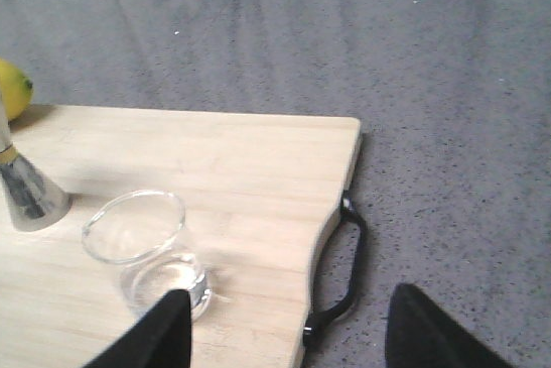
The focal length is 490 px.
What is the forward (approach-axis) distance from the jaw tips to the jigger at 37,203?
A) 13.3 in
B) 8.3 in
B
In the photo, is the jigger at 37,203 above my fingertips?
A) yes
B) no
A
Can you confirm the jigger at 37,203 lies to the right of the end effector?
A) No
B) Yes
A
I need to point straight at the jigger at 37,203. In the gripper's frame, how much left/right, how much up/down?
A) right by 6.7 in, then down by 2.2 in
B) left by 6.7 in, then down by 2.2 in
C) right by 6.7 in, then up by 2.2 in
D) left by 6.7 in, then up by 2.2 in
B
